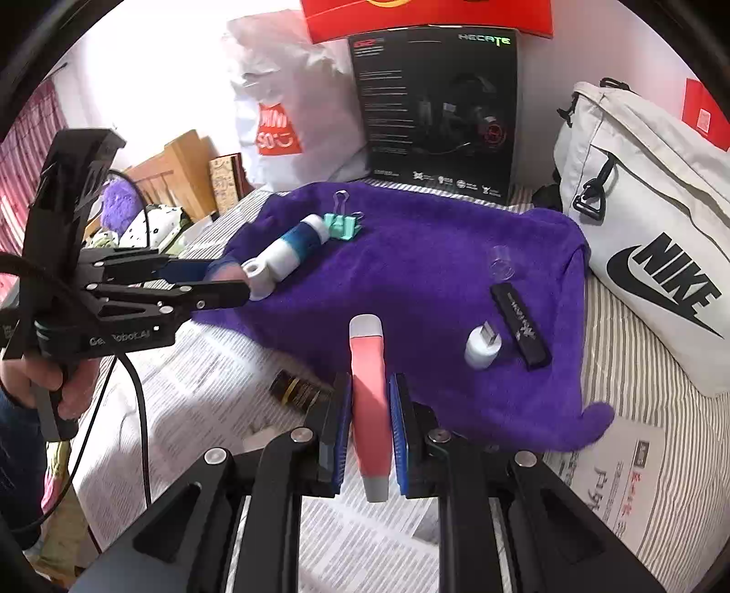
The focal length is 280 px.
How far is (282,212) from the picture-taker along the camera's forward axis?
1.025 feet

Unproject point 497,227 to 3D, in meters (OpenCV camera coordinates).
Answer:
(0.129, -0.085, 0.258)

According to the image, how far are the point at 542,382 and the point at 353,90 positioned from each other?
41.8 centimetres

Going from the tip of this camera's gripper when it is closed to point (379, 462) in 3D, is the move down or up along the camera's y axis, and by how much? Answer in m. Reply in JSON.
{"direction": "down", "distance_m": 0.025}

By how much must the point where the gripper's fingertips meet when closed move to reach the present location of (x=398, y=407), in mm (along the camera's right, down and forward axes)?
(8, -2, -33)

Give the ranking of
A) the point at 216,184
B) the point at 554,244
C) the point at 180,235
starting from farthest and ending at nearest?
the point at 180,235 > the point at 216,184 > the point at 554,244

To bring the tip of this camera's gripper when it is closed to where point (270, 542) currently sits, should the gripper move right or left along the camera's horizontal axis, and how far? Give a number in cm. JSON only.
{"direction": "left", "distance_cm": 2.2}

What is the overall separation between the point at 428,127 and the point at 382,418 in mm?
339

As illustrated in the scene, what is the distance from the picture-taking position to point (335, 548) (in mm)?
126

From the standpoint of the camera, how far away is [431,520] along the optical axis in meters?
0.132

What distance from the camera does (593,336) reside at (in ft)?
0.622

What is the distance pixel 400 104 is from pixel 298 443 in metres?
0.372

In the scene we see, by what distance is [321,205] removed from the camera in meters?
0.342

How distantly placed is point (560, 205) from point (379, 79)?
284 mm

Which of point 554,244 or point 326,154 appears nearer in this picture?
point 554,244

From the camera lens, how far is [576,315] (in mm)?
168

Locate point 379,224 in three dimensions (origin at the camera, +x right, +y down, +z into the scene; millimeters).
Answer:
(9, -100, 315)

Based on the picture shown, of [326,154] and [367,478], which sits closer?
[367,478]

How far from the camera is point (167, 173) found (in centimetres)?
78.7

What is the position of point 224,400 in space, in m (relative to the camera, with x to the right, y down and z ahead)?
(-0.123, 0.076, 0.204)

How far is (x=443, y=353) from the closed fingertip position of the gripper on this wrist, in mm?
89

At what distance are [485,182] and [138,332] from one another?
37.9cm

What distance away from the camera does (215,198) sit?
0.777 m

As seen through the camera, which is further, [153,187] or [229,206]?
[153,187]

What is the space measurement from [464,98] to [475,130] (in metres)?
0.043

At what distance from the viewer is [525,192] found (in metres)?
0.346

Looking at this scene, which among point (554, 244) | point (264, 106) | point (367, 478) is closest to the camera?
point (367, 478)
